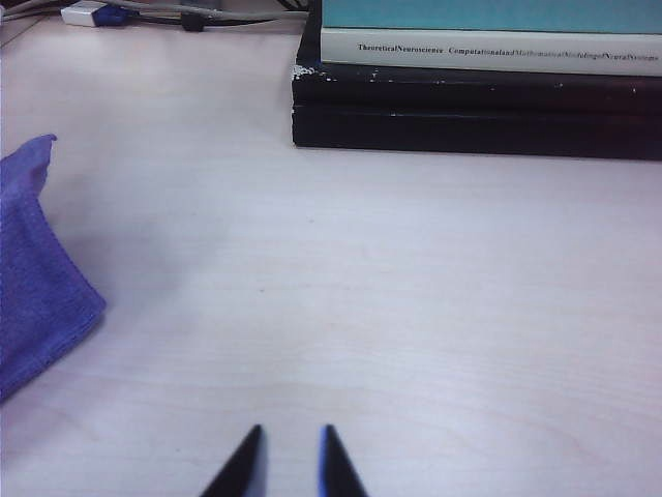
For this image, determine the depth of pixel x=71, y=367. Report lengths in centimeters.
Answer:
21.3
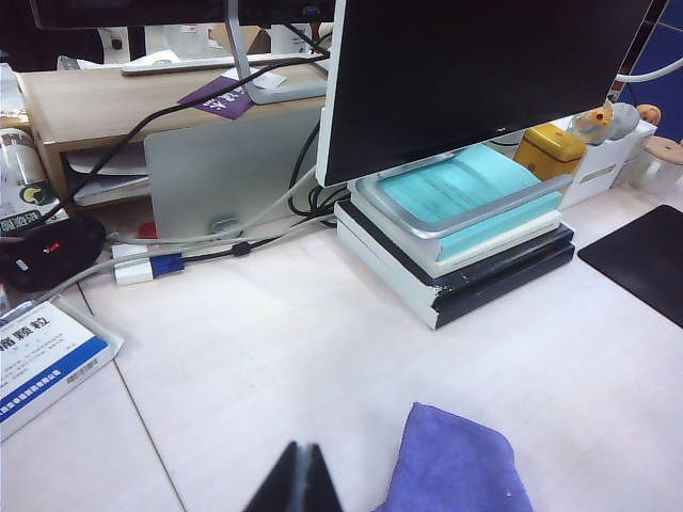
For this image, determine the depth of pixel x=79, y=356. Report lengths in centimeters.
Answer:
46.0
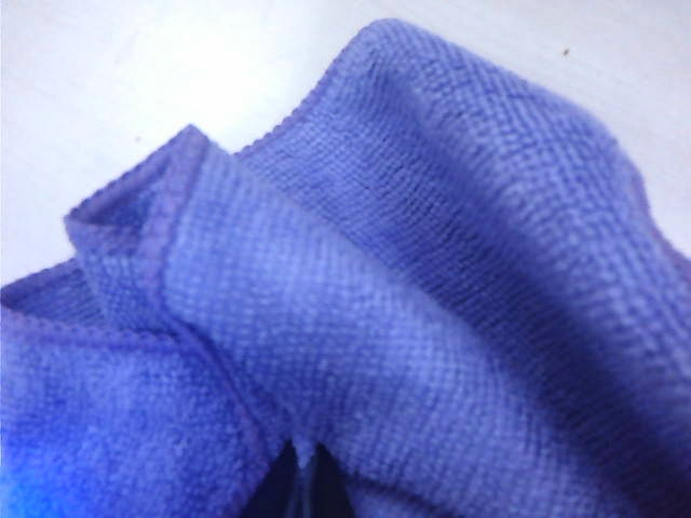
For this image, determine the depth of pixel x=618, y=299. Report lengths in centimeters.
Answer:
8.2
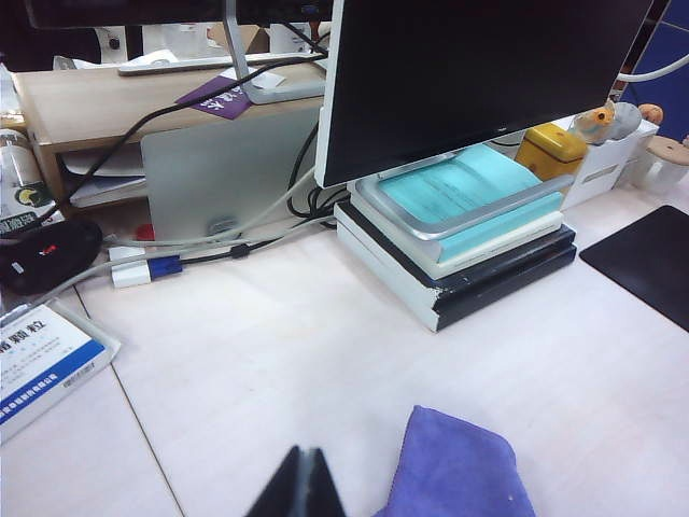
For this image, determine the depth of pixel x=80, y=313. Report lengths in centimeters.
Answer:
52.8
